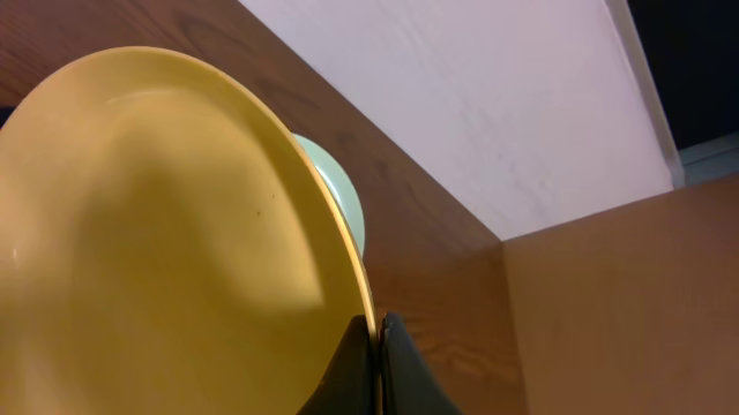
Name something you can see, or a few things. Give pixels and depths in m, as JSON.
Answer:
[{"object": "cream-yellow plate", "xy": [173, 254], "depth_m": 0.141}]

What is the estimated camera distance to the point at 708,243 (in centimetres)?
66.6

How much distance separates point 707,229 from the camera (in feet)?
2.224

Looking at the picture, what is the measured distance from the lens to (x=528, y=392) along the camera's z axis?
2.355 feet

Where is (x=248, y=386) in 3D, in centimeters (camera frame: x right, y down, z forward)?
(-4.1, 6.3, 12.9)

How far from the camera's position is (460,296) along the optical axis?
664 mm

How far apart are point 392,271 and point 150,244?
0.415 meters

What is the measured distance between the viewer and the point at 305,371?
119 mm

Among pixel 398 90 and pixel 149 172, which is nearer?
pixel 149 172

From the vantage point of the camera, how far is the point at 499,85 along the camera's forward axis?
0.576 meters

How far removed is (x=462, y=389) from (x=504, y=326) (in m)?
0.243

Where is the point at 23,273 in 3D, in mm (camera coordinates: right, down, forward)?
(-138, 27, 150)

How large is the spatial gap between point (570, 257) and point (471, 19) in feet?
1.850

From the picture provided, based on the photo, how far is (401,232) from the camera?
0.590m

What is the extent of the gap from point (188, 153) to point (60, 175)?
0.060 m

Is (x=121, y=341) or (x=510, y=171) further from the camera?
(x=510, y=171)

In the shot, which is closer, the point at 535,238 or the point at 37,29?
the point at 37,29

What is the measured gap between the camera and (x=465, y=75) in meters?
0.565
